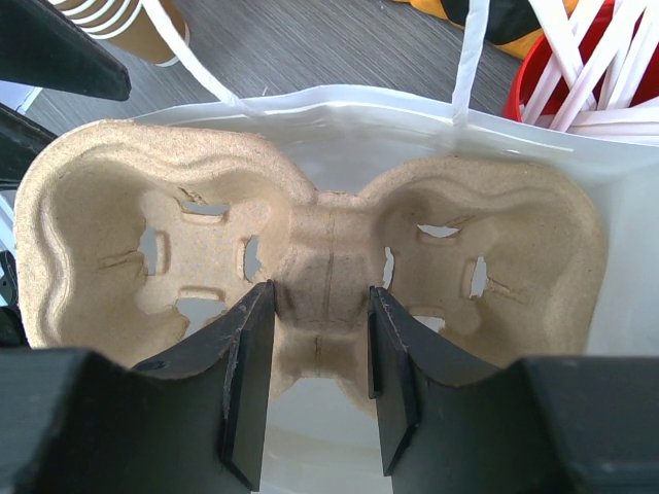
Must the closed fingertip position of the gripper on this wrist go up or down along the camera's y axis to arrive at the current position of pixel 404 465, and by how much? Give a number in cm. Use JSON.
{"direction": "down", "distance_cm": 2.8}

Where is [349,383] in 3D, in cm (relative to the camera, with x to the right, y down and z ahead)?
(0.7, 5.1, 15.1)

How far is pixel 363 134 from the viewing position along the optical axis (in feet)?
0.499

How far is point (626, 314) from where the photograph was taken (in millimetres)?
141

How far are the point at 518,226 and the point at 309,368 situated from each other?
0.327ft

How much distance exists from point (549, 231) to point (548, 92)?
0.159 m

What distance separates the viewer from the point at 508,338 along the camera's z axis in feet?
0.546

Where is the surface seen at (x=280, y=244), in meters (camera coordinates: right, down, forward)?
(-0.019, -0.001, 0.149)

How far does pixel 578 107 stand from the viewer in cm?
25.3

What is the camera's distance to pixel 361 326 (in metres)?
0.148

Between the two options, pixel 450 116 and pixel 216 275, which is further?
pixel 216 275

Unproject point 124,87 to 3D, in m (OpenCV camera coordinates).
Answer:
(-0.091, -0.069, 0.175)

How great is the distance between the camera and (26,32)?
154 mm

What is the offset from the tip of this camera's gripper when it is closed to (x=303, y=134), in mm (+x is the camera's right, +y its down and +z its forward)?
(-8, -62, 8)

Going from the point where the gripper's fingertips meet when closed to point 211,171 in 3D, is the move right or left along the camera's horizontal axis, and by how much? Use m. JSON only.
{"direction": "left", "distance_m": 0.038}

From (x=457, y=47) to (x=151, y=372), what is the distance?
40.6 cm

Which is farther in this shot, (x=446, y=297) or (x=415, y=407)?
(x=446, y=297)

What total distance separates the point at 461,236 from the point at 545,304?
0.136 ft

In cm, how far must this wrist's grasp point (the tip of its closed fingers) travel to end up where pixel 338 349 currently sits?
2.1

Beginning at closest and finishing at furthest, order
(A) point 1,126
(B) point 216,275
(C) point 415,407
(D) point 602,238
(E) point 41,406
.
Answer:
(E) point 41,406
(C) point 415,407
(A) point 1,126
(D) point 602,238
(B) point 216,275

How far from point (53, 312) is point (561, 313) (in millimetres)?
186

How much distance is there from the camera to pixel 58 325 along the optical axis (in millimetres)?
142

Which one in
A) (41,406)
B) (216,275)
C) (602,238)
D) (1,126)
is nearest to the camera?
(41,406)

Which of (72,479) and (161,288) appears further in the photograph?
(161,288)

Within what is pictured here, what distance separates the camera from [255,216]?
0.529 feet

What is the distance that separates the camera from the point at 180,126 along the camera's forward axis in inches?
5.75

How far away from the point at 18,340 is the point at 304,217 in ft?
1.300
